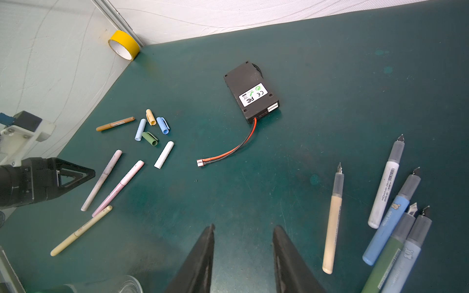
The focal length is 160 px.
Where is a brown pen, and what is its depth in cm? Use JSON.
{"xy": [129, 119], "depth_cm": 46.0}
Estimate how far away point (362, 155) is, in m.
0.230
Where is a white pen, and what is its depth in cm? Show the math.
Pixel: (391, 167)
Opposite edges: (372, 227), (402, 134)
Span in the image = √((402 − 372)² + (227 − 134)²) = 98 px
Physical span ≈ 12.7 cm
Distance from the camera = focal length × physical span ÷ span in the image = 160 × 12.7 ÷ 98 = 20.7 cm
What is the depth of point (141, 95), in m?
0.515
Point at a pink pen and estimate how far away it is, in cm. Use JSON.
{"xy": [137, 166], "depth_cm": 35.8}
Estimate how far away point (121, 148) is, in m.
0.424
